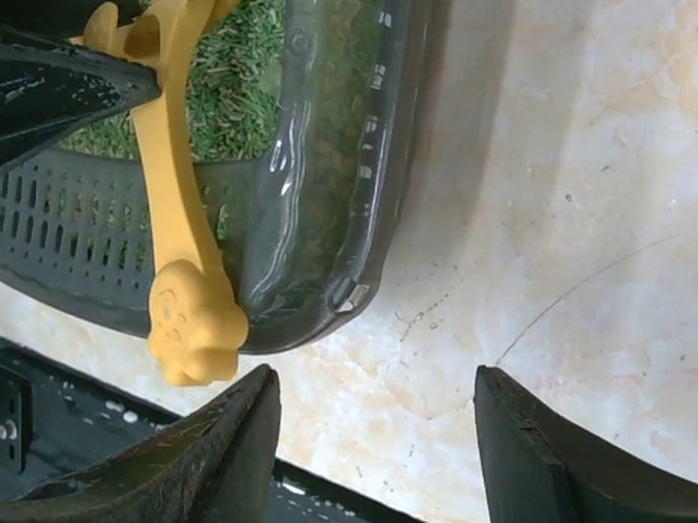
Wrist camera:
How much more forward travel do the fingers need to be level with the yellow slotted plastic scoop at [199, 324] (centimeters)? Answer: 3.4 cm
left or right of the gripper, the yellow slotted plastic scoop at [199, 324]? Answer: Left
